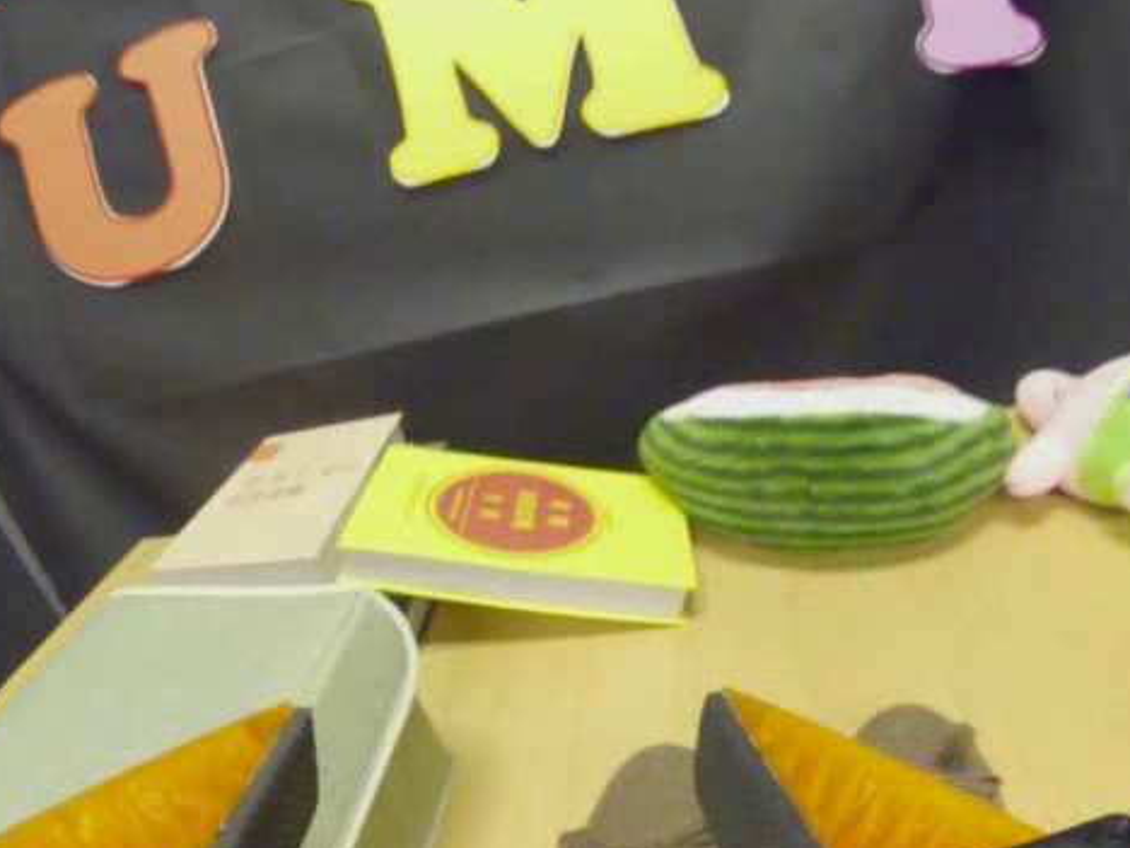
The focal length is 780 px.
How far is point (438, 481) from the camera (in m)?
0.655
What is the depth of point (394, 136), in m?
0.773
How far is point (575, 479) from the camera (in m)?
0.676
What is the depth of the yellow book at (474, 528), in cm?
60.5
